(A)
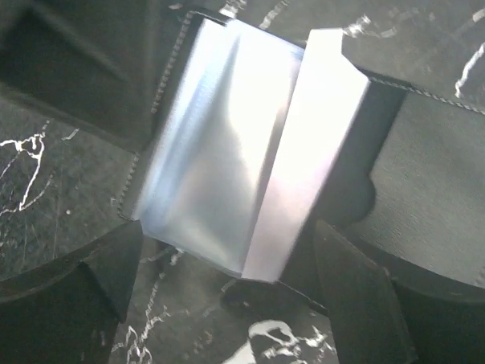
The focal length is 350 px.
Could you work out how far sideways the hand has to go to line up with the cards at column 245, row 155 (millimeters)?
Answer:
Right 8 mm
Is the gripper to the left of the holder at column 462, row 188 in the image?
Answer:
Yep
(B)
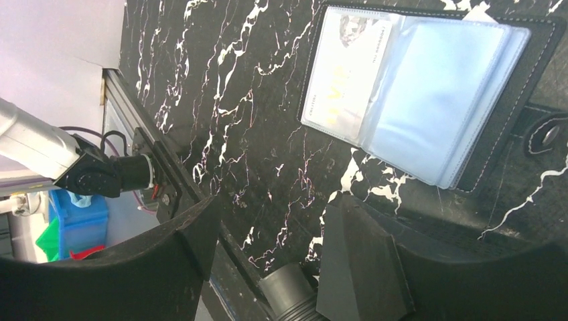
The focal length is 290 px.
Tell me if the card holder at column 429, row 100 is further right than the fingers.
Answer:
Yep
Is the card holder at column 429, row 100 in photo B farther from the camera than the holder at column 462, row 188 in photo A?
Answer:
Yep
